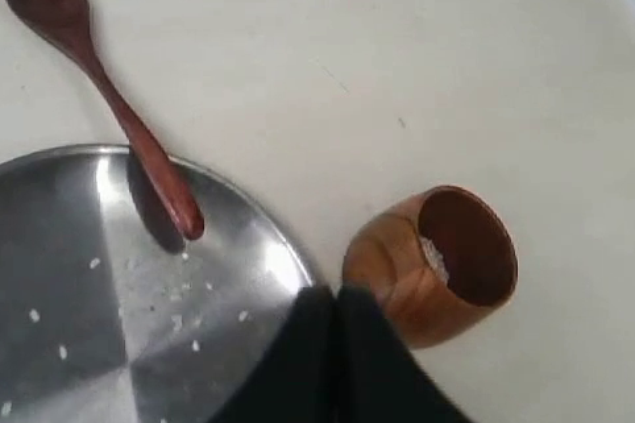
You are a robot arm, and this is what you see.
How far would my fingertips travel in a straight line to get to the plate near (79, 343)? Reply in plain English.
Distance from the fingertips to the plate near (79, 343): 19 cm.
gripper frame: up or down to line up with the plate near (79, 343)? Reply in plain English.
Move down.
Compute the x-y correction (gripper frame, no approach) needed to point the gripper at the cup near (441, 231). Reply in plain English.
The gripper should go 6 cm to the right and 9 cm down.
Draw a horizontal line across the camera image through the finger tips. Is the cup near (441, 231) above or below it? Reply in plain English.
The cup near (441, 231) appears above the finger tips in the camera image.
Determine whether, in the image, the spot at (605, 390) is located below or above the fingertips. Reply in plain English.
The spot at (605, 390) appears below the fingertips in the image.
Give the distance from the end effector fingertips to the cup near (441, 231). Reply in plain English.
Distance from the fingertips to the cup near (441, 231): 25 cm.
